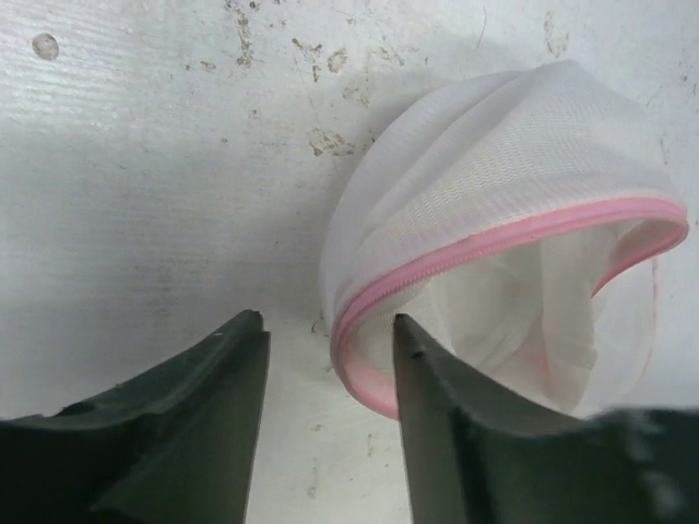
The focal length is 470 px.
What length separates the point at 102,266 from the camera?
157mm

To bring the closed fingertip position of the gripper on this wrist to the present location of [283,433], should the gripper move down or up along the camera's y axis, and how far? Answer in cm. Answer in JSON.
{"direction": "down", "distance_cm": 6.0}

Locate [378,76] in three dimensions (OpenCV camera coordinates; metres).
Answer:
(0.012, -0.078, 0.200)

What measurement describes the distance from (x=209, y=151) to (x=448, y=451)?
14.0 centimetres

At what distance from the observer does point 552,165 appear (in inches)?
5.04

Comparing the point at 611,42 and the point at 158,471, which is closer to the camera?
the point at 158,471

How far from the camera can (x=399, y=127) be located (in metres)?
0.171

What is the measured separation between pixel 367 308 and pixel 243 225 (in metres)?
0.080

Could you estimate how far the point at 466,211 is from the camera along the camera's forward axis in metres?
0.119

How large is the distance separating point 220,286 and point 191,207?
32 mm

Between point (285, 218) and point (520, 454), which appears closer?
point (520, 454)

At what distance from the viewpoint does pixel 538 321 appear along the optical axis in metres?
0.244

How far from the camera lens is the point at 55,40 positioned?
136 mm

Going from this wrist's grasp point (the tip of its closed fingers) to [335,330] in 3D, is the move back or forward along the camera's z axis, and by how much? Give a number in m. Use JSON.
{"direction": "back", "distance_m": 0.019}

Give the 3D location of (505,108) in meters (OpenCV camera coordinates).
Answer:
(0.047, -0.046, 0.143)

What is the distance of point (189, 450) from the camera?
0.074 meters

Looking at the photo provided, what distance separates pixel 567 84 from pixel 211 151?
122mm

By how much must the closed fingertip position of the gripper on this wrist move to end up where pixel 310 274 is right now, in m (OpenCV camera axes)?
(-0.009, -0.013, 0.054)

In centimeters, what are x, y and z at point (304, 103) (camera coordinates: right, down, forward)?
(-1.8, -6.2, 18.4)

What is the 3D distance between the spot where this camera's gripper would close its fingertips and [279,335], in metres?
0.059

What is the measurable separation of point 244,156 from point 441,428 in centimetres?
13.8

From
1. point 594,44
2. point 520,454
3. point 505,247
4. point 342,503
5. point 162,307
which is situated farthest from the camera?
point 594,44

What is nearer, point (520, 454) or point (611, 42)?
point (520, 454)

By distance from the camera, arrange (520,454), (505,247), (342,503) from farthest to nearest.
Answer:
(342,503) > (505,247) > (520,454)

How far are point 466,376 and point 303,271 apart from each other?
0.388 feet

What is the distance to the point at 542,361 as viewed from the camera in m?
0.238

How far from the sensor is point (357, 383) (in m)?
0.156
